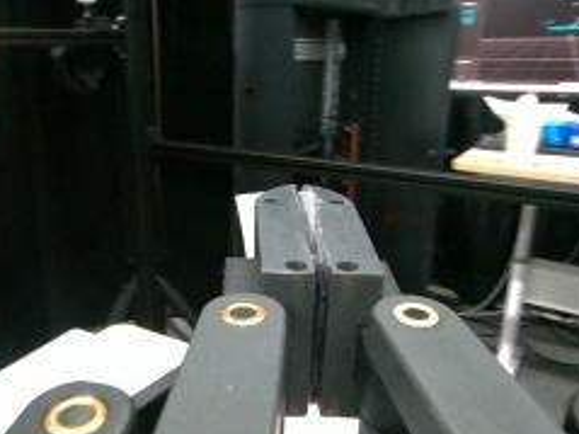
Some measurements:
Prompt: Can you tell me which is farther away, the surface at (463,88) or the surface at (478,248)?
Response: the surface at (478,248)

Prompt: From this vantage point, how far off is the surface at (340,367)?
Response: That's 0.08 m.

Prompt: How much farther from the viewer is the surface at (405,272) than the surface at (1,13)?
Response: Around 0.70 m deeper.

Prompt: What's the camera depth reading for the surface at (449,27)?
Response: Its depth is about 1.47 m.

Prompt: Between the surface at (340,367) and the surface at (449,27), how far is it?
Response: It's about 1.55 m.

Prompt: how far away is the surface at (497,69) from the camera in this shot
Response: It's 1.43 m away.

